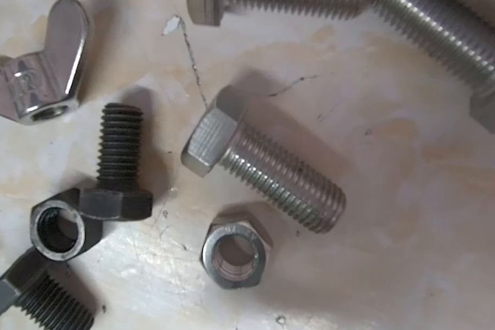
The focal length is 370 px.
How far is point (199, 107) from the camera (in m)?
0.124
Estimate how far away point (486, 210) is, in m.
0.118
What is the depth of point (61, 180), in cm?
13.3
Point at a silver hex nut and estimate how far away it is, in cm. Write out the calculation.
Location: (233, 257)
Edges: (204, 239), (267, 260)
Apparent size = √((267 - 204)² + (260 - 239)²) = 66 px
Physical size ≈ 2.1 cm
Depth = focal length · physical size / apparent size = 370 · 2.1 / 66 = 11.8 cm
